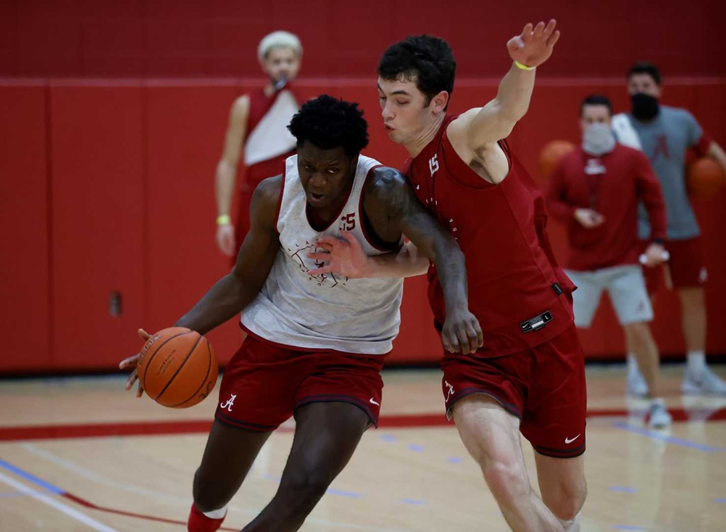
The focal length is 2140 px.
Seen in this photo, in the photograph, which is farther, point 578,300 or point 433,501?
point 578,300

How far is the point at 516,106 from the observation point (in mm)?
6937

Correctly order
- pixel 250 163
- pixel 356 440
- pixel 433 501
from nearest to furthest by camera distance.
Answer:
pixel 356 440, pixel 433 501, pixel 250 163

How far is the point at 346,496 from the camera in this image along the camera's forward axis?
10.9 meters

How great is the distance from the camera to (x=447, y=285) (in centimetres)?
696

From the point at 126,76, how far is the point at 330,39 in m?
1.92

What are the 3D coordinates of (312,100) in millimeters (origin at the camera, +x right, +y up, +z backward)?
(-179, 582, -7500)

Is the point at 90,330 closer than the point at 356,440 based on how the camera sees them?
No

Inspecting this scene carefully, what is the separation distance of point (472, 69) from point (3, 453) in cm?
800

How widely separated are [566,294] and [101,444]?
5.96 meters

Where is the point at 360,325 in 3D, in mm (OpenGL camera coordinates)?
(-8, -219, -7879)

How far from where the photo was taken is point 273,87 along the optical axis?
45.3 ft

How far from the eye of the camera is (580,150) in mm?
15391

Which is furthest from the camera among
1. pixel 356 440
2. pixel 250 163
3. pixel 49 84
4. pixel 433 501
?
pixel 49 84

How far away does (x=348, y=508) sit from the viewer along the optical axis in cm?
1042

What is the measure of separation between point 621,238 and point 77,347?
5150 millimetres

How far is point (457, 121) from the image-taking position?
7.32 m

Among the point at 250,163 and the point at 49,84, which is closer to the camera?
the point at 250,163

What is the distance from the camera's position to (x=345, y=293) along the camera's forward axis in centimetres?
783

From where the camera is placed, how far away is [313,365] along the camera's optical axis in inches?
305

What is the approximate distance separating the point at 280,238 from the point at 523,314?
92 cm

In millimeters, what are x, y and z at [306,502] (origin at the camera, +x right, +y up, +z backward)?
(-186, -771, -6969)

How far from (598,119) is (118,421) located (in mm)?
3978
